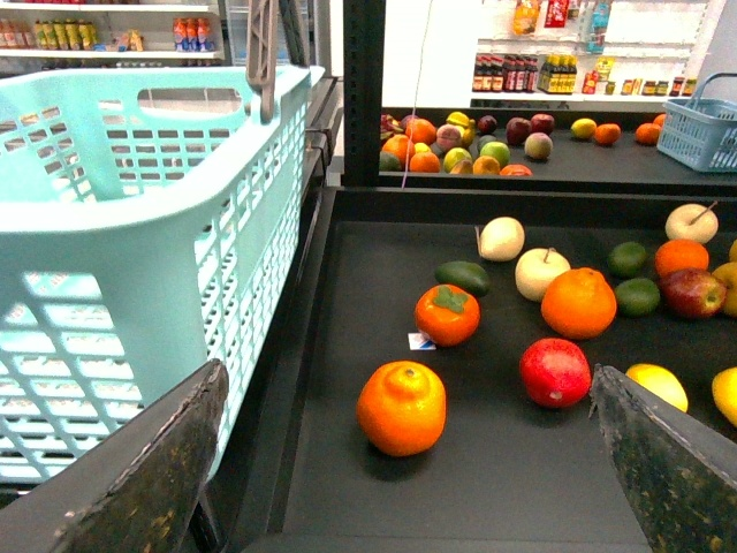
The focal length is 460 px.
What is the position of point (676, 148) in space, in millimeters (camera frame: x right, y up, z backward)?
(775, 335, -1142)

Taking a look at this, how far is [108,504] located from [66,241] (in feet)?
0.405

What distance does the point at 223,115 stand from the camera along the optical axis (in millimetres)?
437

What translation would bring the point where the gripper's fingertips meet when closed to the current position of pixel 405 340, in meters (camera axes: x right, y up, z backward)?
(0.047, -0.066, -0.578)

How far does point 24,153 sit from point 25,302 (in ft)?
0.945

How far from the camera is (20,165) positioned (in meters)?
0.384

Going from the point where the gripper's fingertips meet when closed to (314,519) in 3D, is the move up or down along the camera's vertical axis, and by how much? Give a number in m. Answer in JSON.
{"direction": "down", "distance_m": 0.209}

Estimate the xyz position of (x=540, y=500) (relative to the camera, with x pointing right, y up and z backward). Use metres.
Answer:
(0.174, -0.221, -0.460)

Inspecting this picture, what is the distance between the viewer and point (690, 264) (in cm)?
76.9

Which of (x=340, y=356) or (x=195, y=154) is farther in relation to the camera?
(x=340, y=356)

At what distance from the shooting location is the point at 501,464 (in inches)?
19.56

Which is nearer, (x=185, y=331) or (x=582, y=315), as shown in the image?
(x=185, y=331)

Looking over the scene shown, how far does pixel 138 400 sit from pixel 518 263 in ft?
2.178

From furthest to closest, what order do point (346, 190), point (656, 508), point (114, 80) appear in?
1. point (346, 190)
2. point (114, 80)
3. point (656, 508)

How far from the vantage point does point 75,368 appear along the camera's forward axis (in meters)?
0.208

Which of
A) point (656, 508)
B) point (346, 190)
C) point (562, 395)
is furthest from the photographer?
point (346, 190)

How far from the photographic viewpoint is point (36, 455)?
245 millimetres

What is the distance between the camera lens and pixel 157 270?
178mm

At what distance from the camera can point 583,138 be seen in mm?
1285

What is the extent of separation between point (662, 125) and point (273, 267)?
1192 millimetres

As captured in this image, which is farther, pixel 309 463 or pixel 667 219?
pixel 667 219

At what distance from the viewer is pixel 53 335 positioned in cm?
19.2

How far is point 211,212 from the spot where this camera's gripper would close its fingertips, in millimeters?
128

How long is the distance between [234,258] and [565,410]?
46.5 cm

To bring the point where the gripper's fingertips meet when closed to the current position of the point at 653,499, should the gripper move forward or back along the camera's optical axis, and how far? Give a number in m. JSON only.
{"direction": "back", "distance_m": 0.021}

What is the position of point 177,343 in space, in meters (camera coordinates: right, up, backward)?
(-0.086, -0.028, -0.206)

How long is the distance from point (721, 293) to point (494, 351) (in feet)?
1.220
